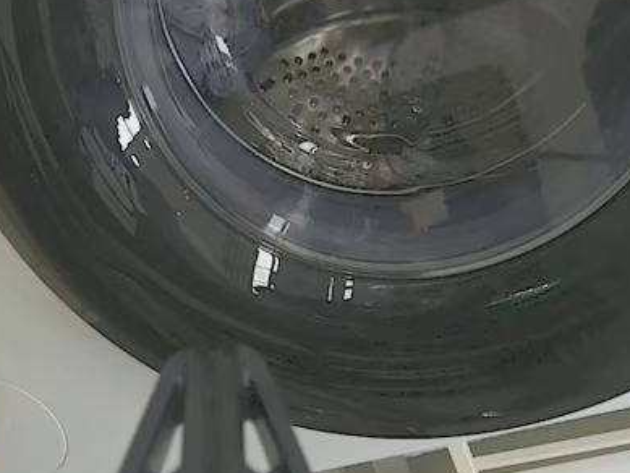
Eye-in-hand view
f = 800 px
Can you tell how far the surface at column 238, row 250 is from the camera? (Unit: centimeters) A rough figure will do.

44 cm.

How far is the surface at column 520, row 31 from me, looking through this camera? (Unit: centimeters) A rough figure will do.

40 cm.

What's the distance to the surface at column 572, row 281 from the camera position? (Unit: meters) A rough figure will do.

0.42 m.

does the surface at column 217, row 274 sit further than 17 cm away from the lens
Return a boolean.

True

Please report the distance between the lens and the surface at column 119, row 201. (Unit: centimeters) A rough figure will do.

40 cm.

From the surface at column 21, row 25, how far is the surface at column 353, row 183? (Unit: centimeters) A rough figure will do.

20 cm.

